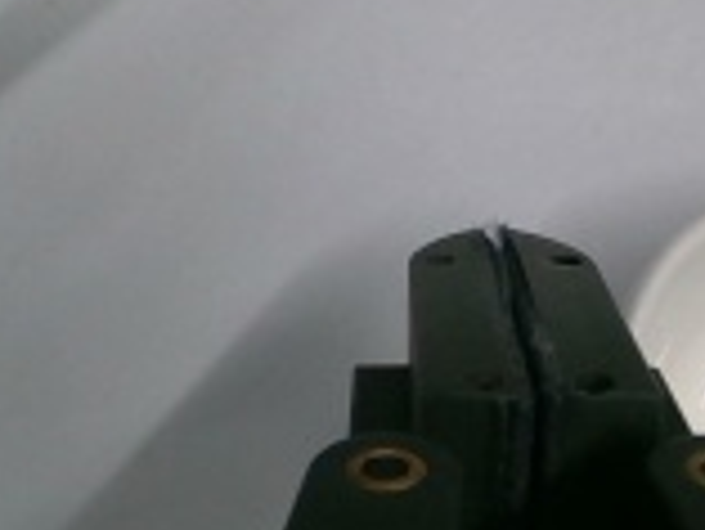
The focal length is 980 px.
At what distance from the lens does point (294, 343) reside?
0.410 feet

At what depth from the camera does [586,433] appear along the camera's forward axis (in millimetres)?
73

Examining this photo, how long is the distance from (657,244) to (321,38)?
57 mm

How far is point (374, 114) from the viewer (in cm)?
13.9

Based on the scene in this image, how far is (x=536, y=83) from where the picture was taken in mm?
145

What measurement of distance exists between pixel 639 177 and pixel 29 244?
0.085 m

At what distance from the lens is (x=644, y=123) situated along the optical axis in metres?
0.146

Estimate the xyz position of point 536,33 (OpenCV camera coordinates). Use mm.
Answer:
(29, -36, 149)

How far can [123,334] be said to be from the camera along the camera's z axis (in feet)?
0.400

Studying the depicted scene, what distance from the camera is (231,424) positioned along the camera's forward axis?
0.120m

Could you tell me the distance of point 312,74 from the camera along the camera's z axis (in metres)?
0.140

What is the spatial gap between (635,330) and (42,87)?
83 millimetres

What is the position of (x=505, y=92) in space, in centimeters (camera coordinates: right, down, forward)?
(2.3, -2.6, 14.4)

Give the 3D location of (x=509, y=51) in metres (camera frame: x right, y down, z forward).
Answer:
(0.024, -0.032, 0.147)

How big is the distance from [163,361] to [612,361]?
0.062 metres

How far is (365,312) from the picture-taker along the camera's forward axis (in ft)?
0.420
